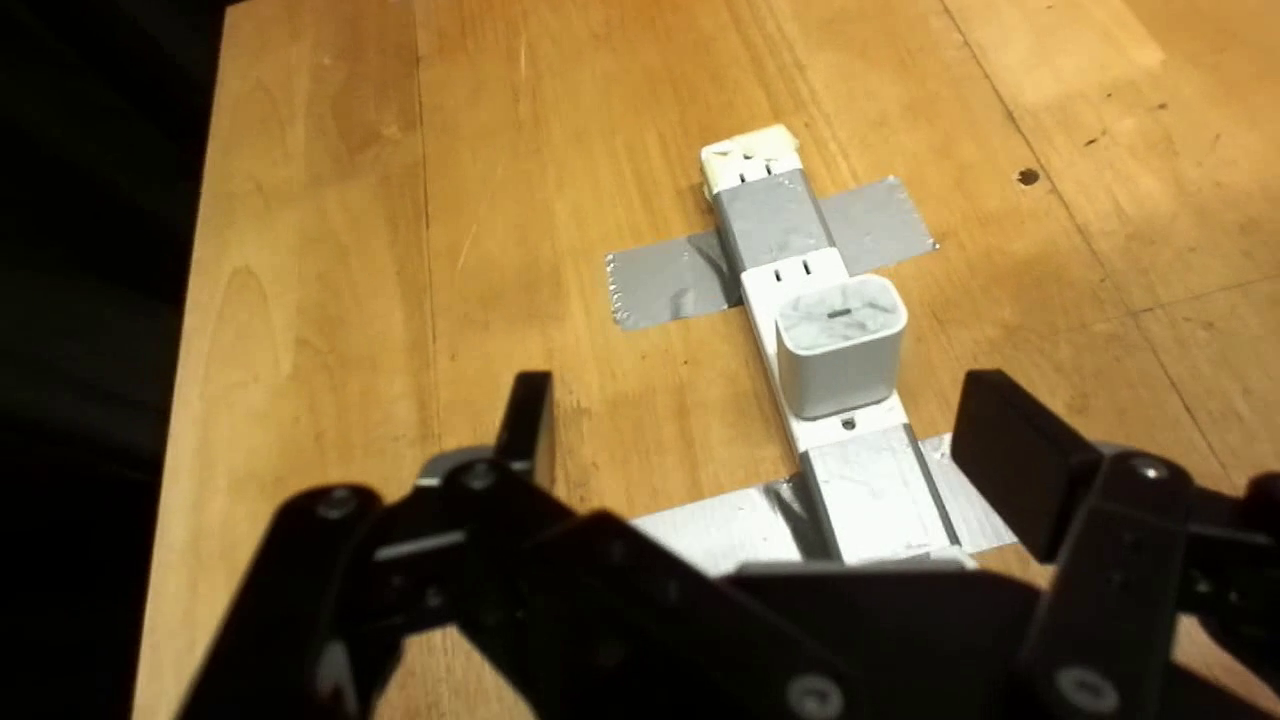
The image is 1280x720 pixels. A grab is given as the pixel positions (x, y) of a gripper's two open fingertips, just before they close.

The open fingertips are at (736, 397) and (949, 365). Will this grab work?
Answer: Yes

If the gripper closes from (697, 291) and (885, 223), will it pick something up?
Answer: No

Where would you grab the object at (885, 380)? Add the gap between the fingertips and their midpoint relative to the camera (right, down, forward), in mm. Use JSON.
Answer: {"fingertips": [[741, 415], [953, 362]], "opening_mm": 80, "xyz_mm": [76, 10, 274]}

